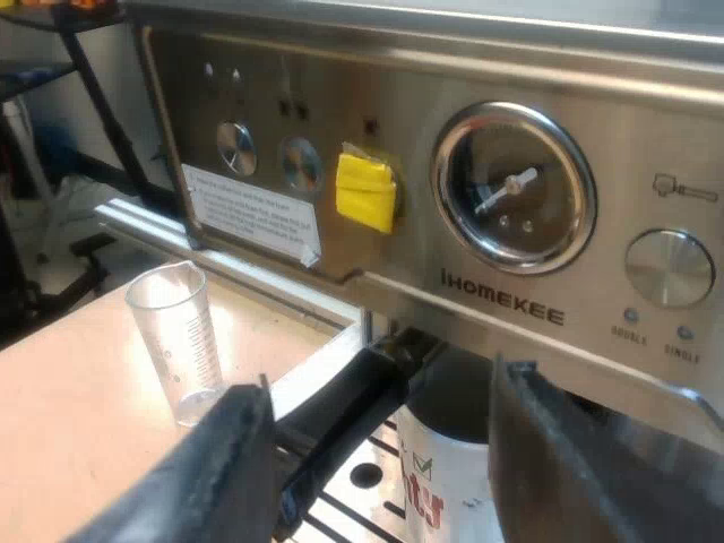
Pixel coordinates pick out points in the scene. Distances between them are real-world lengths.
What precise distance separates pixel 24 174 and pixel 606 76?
225.7cm

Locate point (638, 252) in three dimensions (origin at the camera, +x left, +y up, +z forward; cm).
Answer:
(-6.3, 0.7, 16.5)

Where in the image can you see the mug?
(447,487)

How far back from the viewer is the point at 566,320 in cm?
18.9

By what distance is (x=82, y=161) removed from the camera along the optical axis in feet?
7.292

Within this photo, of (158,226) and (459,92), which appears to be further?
(158,226)

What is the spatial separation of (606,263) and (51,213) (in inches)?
89.37

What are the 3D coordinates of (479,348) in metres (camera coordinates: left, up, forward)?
(-0.033, -0.020, 0.215)

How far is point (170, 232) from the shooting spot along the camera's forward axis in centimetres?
71.4

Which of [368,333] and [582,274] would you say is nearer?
[582,274]

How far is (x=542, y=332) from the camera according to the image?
0.643 feet

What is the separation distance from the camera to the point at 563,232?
0.579 feet

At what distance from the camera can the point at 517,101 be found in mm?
166

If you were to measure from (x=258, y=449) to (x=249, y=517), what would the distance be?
11 millimetres

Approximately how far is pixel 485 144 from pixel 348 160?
45 millimetres

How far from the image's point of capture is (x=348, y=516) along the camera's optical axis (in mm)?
371

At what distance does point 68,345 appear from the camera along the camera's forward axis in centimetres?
61.3

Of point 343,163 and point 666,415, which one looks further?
point 343,163
